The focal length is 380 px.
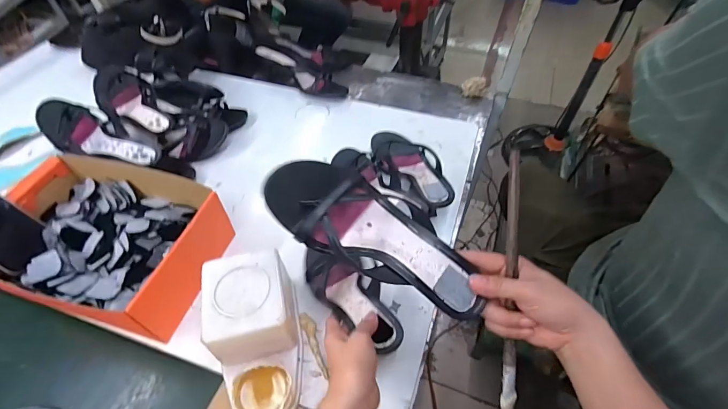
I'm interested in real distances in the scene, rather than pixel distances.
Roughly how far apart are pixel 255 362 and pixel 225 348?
6.1cm

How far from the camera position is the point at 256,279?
457mm

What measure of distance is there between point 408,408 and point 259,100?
0.679 metres

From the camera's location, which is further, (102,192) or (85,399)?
(102,192)

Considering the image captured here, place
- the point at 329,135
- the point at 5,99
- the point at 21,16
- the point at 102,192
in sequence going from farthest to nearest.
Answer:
the point at 21,16 → the point at 5,99 → the point at 329,135 → the point at 102,192

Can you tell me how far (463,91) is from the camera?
2.834 ft

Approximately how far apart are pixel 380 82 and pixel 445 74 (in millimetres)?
1442

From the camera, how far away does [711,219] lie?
326 mm

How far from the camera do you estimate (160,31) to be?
0.781 metres

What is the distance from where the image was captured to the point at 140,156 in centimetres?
66.0

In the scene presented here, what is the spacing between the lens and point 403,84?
0.920 meters

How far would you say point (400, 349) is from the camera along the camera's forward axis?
1.675ft

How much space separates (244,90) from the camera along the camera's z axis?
85.9 centimetres

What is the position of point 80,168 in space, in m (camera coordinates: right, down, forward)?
(-0.468, -0.059, 0.620)

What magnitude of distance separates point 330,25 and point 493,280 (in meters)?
1.349

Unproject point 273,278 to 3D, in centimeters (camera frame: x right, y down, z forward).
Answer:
(-11.0, 8.9, 45.7)

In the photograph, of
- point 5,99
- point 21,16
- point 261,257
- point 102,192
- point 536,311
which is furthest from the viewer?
point 21,16

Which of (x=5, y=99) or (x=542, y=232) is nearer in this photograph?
(x=542, y=232)

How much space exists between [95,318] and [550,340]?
0.553m

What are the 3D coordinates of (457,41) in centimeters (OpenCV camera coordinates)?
(62.6, -108.6, 250.6)

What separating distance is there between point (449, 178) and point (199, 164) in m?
0.478

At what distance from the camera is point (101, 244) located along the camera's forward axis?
56.4 centimetres

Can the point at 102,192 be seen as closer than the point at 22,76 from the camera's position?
Yes
